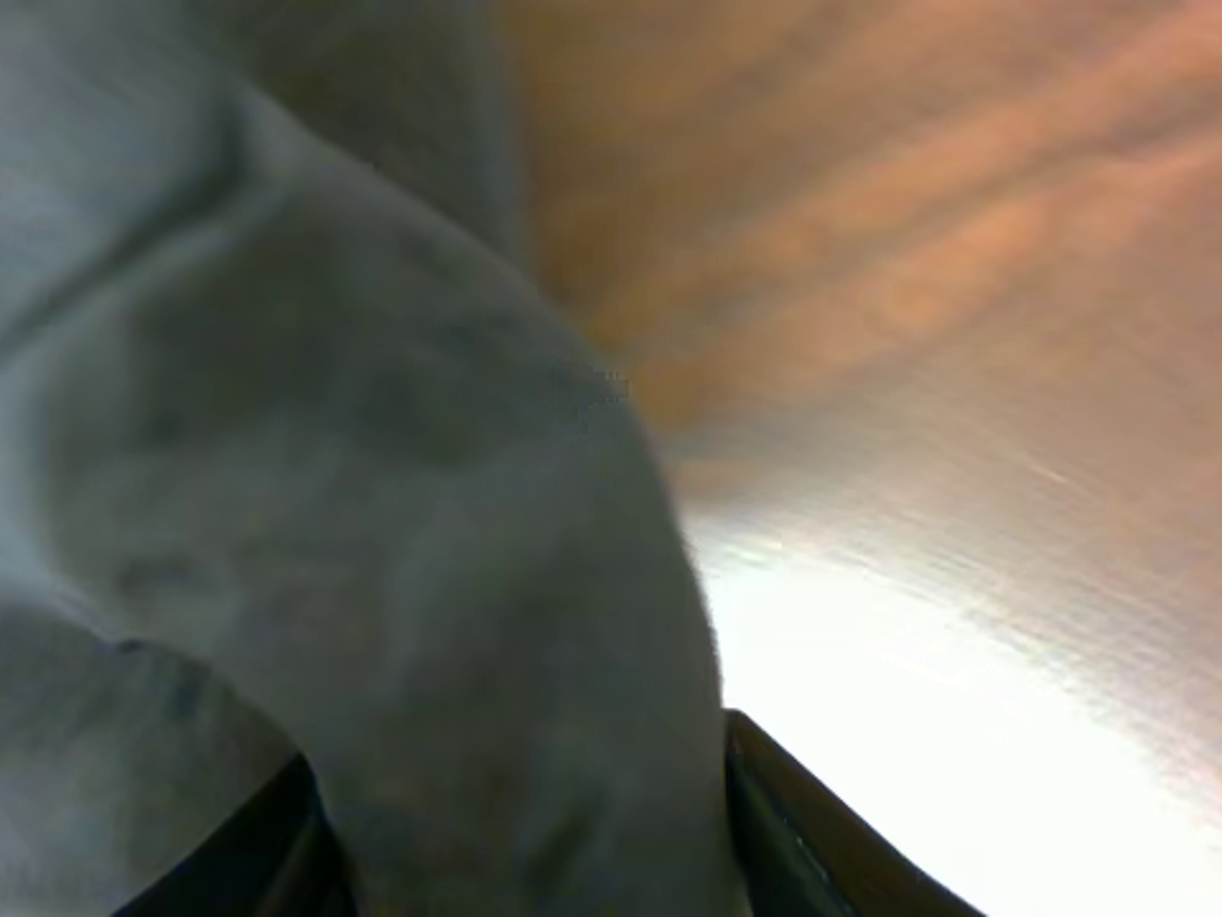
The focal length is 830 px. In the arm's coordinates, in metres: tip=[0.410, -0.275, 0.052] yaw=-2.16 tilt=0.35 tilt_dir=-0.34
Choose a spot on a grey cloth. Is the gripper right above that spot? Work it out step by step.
Grey cloth: pixel (166, 411)
Going straight down, the gripper lands at: (564, 612)
Error right in the picture ~ -0.069 m
Error up in the picture ~ 0.036 m
Picture right, in the arm's axes = (cos(yaw), sin(yaw)) = (cos(-2.16), sin(-2.16)) = (-0.556, -0.831)
Picture up, in the arm's axes = (-sin(yaw), cos(yaw)) = (0.831, -0.556)
Move = error right * picture right + error up * picture up = -0.069 * (-0.556, -0.831) + 0.036 * (0.831, -0.556) = (0.068, 0.037) m
Target = tip + move = (0.410, -0.275) + (0.068, 0.037) = (0.478, -0.238) m
Length of the move = sqrt(0.068**2 + 0.037**2) = 0.077 m
Lined up (within 0.02 m)? 0.077 >= 0.02, so no
